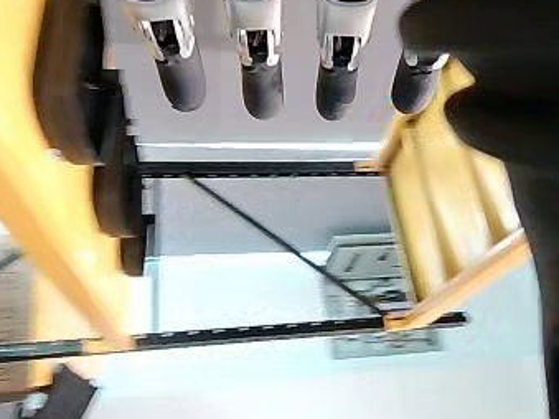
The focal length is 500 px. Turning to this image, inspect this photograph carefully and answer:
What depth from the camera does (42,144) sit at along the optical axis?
47.0 centimetres

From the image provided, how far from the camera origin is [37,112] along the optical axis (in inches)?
17.78

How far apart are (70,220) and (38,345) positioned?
1.913 feet

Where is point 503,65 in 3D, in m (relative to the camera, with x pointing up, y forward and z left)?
(0.018, 0.059, -0.028)

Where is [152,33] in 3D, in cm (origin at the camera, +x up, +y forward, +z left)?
(5.0, 14.3, 3.6)

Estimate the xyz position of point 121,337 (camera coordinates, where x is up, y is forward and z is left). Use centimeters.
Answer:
(-23.5, 94.9, 28.8)

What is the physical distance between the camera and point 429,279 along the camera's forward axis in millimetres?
829

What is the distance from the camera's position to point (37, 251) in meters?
0.543

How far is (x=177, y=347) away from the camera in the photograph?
3.491 ft

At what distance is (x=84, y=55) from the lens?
480mm

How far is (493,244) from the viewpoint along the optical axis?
0.652 meters

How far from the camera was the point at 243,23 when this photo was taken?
0.490 feet

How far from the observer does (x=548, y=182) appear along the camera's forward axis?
0.199 feet
